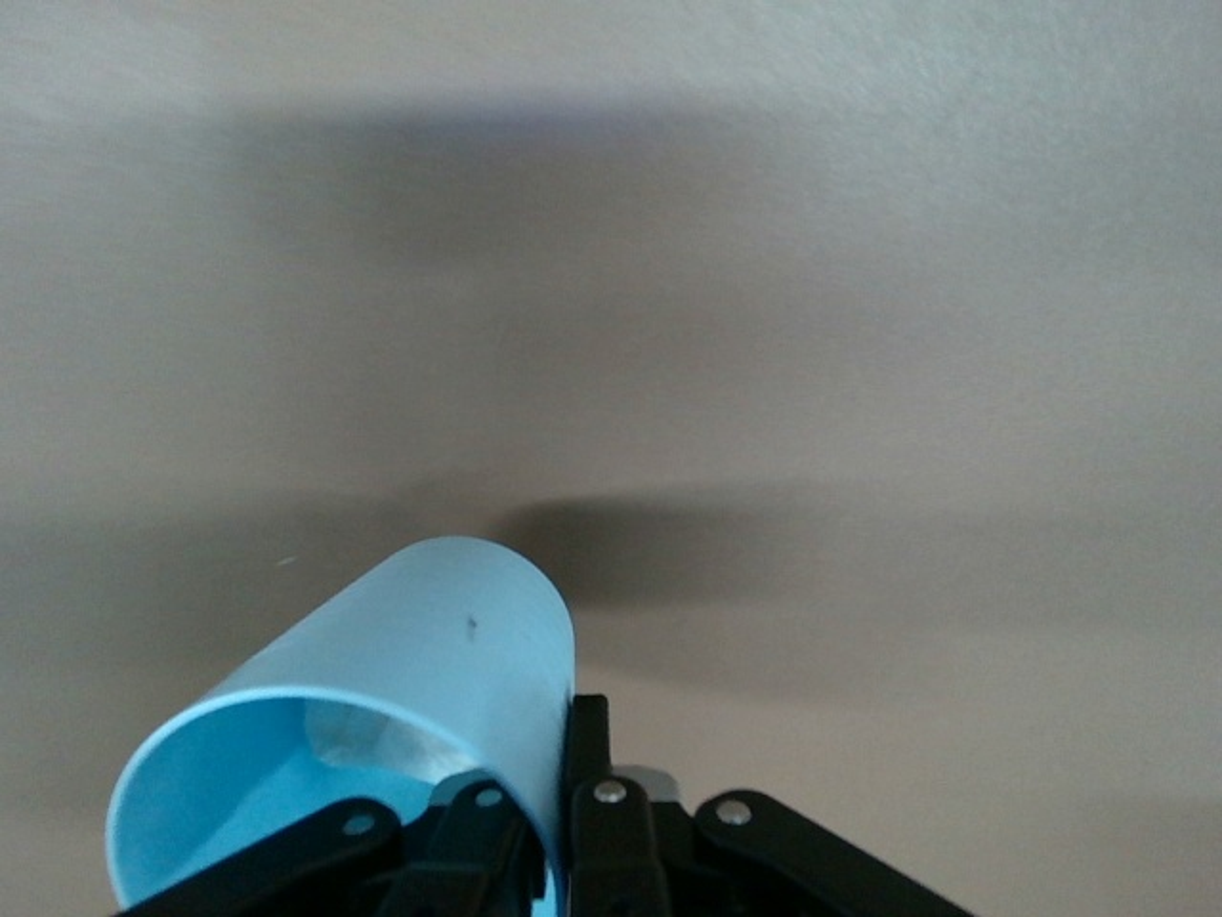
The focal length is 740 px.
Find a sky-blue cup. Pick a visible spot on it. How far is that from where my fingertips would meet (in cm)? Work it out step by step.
Where the fingertips would meet: pixel (567, 730), depth ≈ 16.4 cm
Sky-blue cup: pixel (430, 673), depth ≈ 12.4 cm
Ahead = object depth − fingertip depth = 12.4 − 16.4 = -4.0 cm
Right of the fingertips ≈ -2.0 cm
Down from the fingertips ≈ -2.4 cm
Total distance = √(ahead² + right² + down²) = √((-4.0)² + (-2.0)² + (-2.4)²) = 5.1 cm
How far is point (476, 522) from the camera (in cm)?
21.8
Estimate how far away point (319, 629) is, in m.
0.133
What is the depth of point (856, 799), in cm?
25.0
